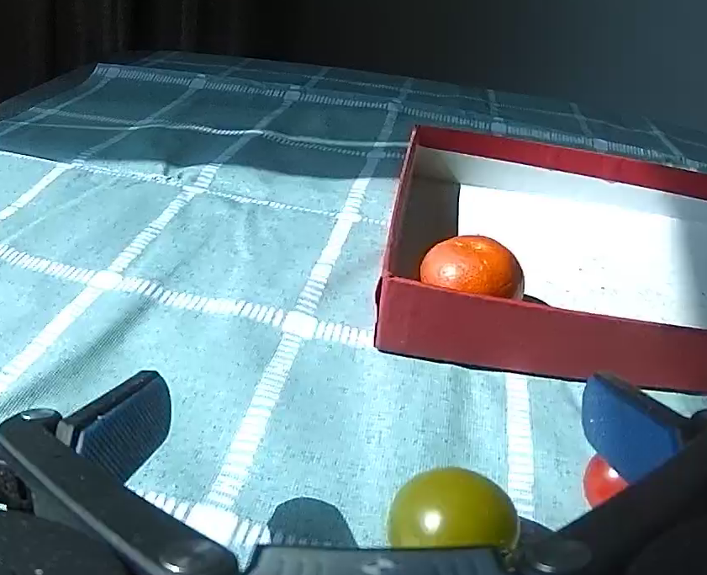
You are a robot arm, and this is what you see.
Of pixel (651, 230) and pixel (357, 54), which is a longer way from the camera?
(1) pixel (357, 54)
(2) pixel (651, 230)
1
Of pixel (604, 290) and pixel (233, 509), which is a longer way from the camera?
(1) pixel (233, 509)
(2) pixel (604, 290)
2
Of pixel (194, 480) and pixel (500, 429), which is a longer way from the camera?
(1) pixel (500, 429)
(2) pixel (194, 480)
1
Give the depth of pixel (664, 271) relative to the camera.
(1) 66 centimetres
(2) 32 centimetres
2
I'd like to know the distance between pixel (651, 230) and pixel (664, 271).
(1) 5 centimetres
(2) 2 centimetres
1
